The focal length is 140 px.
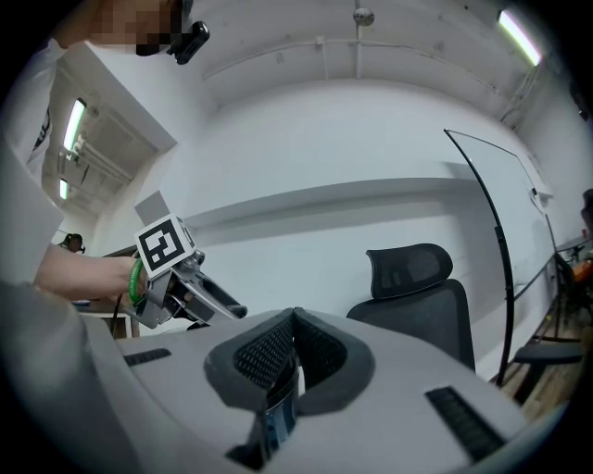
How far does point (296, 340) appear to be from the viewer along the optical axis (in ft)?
0.32

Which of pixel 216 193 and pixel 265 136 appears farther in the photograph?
pixel 265 136

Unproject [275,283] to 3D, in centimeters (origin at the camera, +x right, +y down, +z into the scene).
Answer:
(-10.0, 21.7, 66.6)

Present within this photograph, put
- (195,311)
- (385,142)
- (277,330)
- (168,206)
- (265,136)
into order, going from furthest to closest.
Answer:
1. (265,136)
2. (168,206)
3. (385,142)
4. (195,311)
5. (277,330)

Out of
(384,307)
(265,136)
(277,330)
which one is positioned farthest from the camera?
(265,136)

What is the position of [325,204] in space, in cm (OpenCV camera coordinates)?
(15.9, -19.1, 72.6)

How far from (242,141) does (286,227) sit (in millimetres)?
691

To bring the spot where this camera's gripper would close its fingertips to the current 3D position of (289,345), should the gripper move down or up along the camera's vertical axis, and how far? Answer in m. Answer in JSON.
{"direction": "down", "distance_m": 0.030}

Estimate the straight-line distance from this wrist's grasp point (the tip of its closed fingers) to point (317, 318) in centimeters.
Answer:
2.8

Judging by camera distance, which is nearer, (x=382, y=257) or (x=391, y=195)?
(x=382, y=257)

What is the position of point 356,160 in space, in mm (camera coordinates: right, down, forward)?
(293, -385, 595)

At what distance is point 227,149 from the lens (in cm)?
81.0

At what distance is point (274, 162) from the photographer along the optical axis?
680 millimetres

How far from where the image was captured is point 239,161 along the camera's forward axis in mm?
741

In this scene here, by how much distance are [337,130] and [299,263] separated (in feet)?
2.57

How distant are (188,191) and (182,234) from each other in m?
0.90

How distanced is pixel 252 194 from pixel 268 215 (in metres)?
0.16

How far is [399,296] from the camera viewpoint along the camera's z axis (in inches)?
13.34

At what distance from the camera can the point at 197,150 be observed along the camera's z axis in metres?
0.91

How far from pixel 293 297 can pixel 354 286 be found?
289 millimetres

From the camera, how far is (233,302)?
230mm

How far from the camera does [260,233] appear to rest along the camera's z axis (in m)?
0.75

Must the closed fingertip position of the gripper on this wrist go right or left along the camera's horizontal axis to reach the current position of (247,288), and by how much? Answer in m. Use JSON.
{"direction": "left", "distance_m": 0.243}

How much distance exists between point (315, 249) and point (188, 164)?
1088mm

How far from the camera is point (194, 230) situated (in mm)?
850

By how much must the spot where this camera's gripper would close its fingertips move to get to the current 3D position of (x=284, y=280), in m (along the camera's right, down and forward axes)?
(-0.046, 0.148, 0.555)

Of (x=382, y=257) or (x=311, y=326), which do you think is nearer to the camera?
(x=311, y=326)
